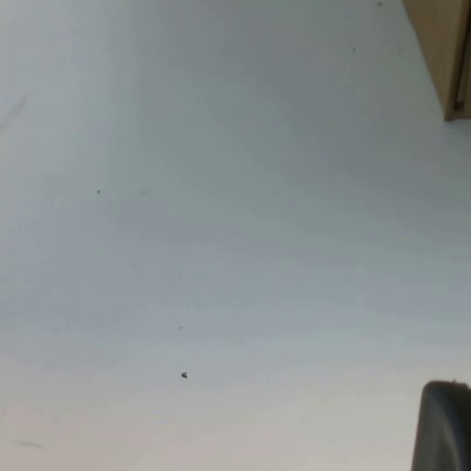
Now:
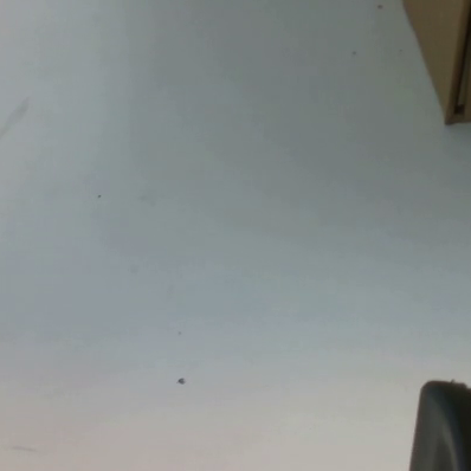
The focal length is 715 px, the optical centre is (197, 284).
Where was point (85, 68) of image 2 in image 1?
[84, 63]
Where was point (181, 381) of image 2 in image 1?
[184, 376]
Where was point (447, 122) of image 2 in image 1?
[447, 118]
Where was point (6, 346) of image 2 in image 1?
[7, 341]
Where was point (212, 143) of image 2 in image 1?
[212, 139]
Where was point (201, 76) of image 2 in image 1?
[201, 72]
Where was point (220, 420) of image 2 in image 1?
[222, 415]
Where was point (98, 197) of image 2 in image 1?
[98, 192]
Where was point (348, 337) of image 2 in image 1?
[349, 333]
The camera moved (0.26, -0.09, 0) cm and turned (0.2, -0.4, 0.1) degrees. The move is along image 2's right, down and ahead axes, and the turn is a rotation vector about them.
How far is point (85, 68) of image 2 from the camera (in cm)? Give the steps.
Match in image 1: (84, 63)
Lens distortion: small
Corrected for the turn = (84, 63) rotated by (-0.2, 0.4, -0.1) degrees = (89, 66)
Parallax in x = 89 − 85 = 4 px, too small to triangulate
Depth ≈ 53.8 cm
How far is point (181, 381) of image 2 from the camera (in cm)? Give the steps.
Match in image 1: (184, 376)
Lens distortion: small
Corrected for the turn = (184, 376) rotated by (-0.2, 0.4, -0.1) degrees = (189, 379)
Parallax in x = 189 − 181 = 8 px, too small to triangulate
Depth ≈ 29.5 cm
